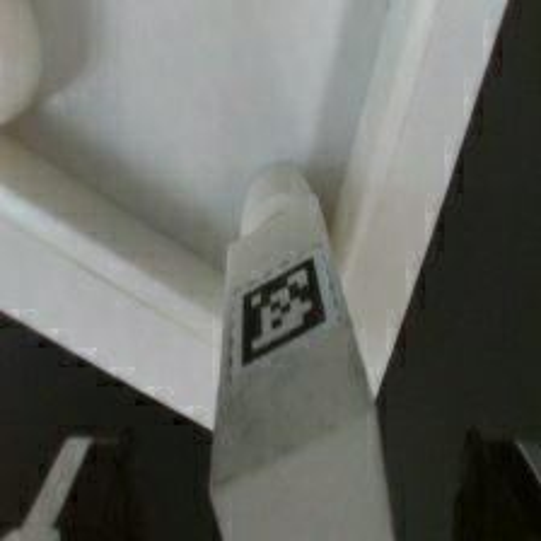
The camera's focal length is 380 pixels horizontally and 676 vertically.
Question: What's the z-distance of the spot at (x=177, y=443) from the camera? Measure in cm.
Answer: 18.6 cm

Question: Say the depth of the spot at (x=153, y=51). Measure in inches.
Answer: 5.8 in

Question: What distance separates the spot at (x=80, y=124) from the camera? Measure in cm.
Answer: 15.2 cm

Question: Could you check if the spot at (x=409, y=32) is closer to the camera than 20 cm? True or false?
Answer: true

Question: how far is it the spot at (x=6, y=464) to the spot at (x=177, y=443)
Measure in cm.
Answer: 8.4 cm

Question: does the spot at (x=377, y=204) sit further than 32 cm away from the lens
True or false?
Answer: false

